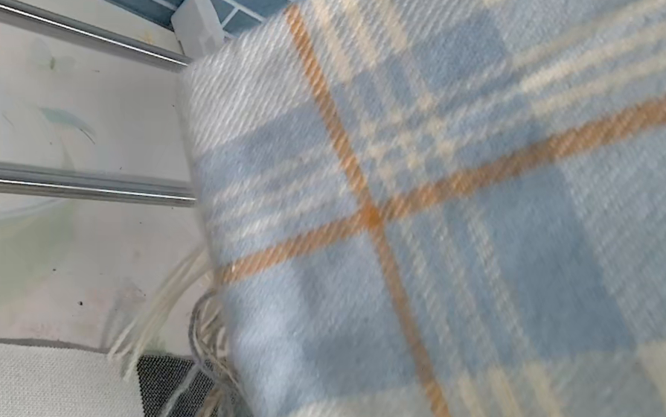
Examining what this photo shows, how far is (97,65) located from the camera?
448 mm

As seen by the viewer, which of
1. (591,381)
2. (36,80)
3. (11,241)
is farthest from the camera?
(36,80)

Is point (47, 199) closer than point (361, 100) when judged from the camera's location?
No

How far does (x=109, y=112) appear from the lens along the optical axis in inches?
16.99

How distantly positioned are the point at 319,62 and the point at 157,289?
25.0 cm

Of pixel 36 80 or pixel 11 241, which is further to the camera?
pixel 36 80

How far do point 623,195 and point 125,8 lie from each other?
0.56 m

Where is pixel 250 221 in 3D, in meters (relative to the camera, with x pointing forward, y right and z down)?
(0.176, -0.030, 0.005)

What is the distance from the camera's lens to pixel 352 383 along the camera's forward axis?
0.576ft

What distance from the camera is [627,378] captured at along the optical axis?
0.16 meters

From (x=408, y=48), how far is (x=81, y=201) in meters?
0.29

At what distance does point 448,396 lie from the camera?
0.566ft

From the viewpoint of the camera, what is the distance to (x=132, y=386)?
316 mm

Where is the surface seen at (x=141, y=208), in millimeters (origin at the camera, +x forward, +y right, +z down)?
(409, -166, 1)

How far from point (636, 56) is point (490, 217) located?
5.4cm

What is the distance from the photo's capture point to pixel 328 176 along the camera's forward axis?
17.9cm

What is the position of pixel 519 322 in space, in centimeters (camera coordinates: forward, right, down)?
(17.0, 5.1, 3.1)

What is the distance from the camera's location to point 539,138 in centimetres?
17.3

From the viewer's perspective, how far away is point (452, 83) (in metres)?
0.18

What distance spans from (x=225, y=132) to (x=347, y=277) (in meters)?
0.06

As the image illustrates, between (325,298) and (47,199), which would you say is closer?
(325,298)

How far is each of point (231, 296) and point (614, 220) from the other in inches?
4.35

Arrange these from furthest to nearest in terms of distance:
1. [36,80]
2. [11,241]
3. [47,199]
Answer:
[36,80], [47,199], [11,241]
